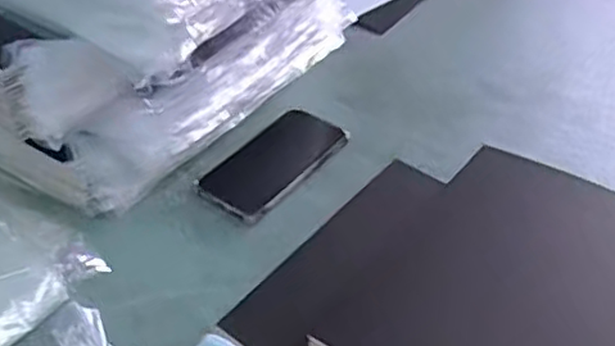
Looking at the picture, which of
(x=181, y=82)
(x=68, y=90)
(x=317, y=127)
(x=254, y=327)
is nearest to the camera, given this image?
(x=254, y=327)

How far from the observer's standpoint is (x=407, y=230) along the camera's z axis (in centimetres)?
58.1

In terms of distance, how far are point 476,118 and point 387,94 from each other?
11.0 centimetres

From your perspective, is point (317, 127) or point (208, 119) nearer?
point (208, 119)

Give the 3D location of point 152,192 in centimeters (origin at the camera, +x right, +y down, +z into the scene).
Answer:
(-15.7, 2.0, 71.5)

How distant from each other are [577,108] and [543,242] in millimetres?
406

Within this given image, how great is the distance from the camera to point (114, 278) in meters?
0.636

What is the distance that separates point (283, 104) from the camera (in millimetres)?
820

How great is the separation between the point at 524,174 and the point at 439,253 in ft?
0.288

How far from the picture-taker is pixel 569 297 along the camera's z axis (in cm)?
53.2

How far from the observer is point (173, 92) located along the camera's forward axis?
0.659 metres

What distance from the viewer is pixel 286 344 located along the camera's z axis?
0.545 meters

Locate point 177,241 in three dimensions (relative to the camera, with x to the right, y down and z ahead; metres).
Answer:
(-0.124, 0.066, 0.680)

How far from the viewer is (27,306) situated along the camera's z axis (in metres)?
0.598

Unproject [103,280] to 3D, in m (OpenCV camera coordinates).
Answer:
(-0.181, 0.095, 0.628)

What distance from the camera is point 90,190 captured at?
0.690 m

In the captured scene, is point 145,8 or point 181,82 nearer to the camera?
point 145,8

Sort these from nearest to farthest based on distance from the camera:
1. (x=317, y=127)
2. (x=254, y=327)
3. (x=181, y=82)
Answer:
(x=254, y=327) → (x=181, y=82) → (x=317, y=127)

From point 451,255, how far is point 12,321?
1.186 feet

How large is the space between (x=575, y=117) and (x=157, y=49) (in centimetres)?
52.8

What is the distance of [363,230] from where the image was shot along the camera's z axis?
599mm

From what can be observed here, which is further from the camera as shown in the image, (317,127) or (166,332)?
(317,127)

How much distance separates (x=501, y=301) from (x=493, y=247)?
0.040 meters
